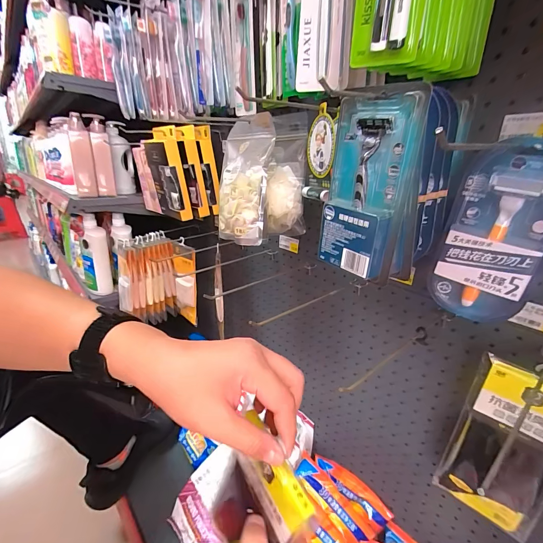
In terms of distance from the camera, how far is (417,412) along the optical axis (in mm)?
524

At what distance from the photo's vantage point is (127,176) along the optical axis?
973 millimetres

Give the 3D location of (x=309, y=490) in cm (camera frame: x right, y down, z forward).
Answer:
(8.1, 47.1, 65.1)

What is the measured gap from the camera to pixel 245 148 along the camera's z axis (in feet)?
1.717

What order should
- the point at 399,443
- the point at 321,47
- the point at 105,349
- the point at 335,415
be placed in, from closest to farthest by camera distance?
the point at 105,349 → the point at 321,47 → the point at 399,443 → the point at 335,415

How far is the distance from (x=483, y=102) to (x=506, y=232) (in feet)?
0.574

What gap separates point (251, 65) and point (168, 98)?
0.703 feet

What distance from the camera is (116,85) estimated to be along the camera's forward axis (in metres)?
0.763

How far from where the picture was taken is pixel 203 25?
0.546m

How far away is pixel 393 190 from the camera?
11.71 inches

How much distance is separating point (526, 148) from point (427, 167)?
0.089m

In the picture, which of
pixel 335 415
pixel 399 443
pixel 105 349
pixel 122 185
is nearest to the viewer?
pixel 105 349

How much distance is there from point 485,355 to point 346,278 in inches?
10.21

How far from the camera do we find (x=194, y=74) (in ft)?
2.066

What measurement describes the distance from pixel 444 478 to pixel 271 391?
0.393 metres

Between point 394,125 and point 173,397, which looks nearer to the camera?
point 173,397

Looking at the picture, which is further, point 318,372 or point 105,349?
point 318,372

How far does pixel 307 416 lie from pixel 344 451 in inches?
4.35

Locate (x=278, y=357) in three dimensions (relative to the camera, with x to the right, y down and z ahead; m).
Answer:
(0.006, 0.076, 0.268)

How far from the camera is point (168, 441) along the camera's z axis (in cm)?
88.3

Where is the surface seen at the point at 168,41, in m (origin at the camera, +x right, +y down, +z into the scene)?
(-0.235, -0.523, 0.690)

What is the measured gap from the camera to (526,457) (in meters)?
0.361
